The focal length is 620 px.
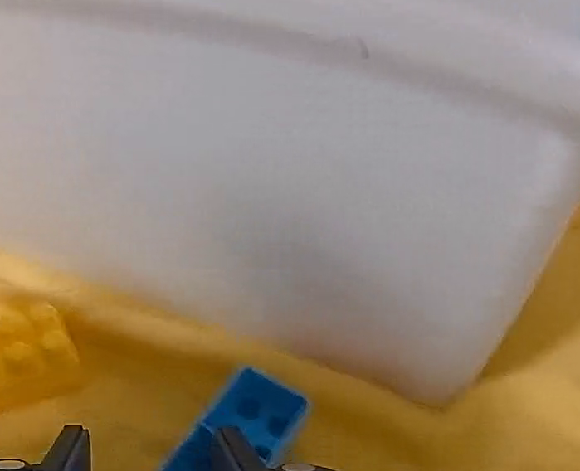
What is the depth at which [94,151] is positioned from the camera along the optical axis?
0.183 meters

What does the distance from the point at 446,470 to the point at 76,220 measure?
15.2 cm

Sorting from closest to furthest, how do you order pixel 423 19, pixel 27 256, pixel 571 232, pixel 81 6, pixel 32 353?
pixel 423 19, pixel 81 6, pixel 32 353, pixel 27 256, pixel 571 232

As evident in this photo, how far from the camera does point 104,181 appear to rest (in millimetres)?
191

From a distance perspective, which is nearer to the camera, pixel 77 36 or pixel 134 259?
pixel 77 36

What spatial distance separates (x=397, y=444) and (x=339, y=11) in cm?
13.4

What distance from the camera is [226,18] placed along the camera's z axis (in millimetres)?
140

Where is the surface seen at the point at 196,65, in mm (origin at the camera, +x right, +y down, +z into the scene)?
(-22, -43, 151)

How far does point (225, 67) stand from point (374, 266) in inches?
2.77

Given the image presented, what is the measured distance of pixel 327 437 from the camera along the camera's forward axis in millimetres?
191

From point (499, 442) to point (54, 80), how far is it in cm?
18.3

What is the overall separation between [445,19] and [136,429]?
0.149 meters

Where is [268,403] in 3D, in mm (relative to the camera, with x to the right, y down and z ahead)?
(-6, 49, 178)

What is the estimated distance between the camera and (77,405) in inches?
7.44

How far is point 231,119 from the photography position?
16.1 cm

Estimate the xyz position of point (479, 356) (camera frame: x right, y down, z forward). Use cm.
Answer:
(6.3, 3.8, 19.4)

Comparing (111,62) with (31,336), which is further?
(31,336)

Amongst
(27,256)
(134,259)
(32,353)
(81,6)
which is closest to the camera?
(81,6)

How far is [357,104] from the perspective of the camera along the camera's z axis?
146 mm

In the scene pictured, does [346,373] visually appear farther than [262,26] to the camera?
Yes

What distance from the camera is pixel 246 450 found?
117 mm

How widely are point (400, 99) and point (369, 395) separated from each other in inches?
4.10

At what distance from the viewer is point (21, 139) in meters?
0.189
